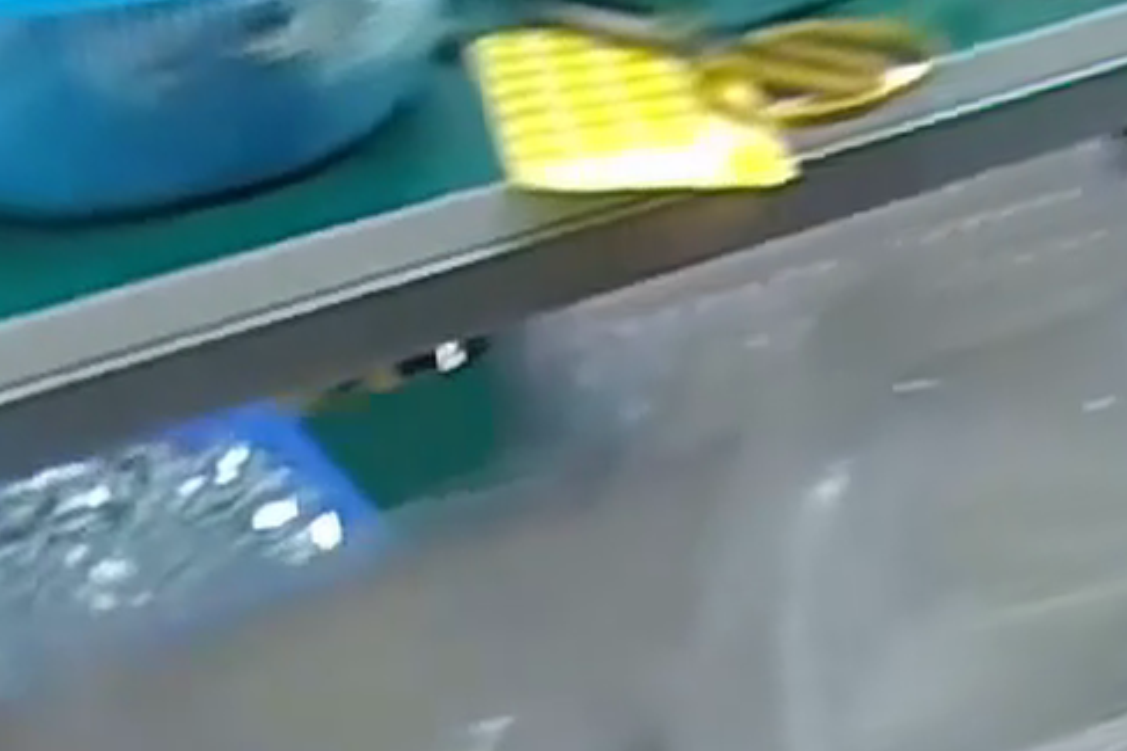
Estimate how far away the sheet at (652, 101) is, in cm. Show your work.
Edges: (490, 134), (784, 134)
Actual span ~ 10.8 cm
Apparent span = 784 - 490 = 294 px
Focal length ~ 1860 px
Depth = focal length * actual span / apparent span = 1860 * 10.8 / 294 = 68.3 cm
